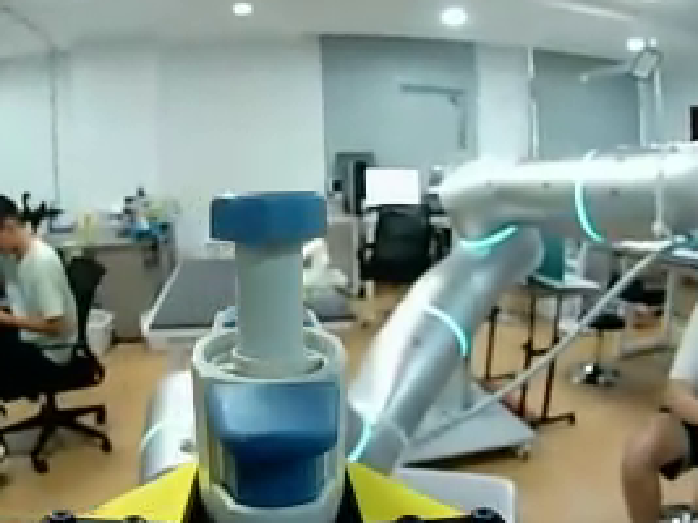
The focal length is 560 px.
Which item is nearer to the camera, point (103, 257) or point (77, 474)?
point (77, 474)

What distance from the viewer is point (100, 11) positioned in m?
3.70

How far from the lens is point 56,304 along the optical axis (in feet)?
6.82

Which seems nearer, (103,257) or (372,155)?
(103,257)

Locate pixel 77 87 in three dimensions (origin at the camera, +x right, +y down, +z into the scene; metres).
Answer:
(-2.481, -1.638, 4.537)

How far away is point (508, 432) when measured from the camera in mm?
2391

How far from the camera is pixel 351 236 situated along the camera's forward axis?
4.80 meters

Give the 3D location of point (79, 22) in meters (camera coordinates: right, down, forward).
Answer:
(-2.140, -1.982, 3.851)

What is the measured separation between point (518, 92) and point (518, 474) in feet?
15.06

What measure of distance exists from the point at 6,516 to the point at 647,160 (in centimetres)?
227.9

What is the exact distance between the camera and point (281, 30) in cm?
489.7

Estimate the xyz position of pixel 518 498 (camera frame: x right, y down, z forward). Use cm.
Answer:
(70.9, 94.0, 202.9)

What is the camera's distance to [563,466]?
2249 mm

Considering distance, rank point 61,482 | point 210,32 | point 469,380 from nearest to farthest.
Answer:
1. point 61,482
2. point 469,380
3. point 210,32

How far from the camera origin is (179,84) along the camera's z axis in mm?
4858

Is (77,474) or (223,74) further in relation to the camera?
(223,74)

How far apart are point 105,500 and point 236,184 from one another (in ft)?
11.99

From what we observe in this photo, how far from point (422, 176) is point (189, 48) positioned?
258.4 cm

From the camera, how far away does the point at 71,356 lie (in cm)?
219.5

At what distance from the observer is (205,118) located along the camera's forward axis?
4.98m

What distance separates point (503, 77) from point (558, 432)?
4234mm

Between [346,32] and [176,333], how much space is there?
428.6 cm

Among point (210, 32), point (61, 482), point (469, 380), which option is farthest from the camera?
point (210, 32)
